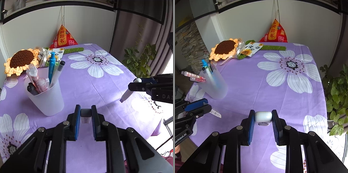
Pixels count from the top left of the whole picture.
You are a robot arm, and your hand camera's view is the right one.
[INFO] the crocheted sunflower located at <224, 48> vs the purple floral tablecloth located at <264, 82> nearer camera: The purple floral tablecloth.
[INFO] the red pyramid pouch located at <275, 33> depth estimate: 44.4 centimetres.
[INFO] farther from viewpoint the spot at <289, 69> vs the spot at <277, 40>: The spot at <277, 40>.
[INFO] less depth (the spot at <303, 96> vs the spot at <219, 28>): The spot at <303, 96>.
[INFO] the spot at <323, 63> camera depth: 64.2 centimetres.
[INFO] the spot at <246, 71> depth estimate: 31.0 centimetres.
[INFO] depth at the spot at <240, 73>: 30.8 centimetres.
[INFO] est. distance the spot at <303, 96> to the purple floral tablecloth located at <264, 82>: 13.0 centimetres.
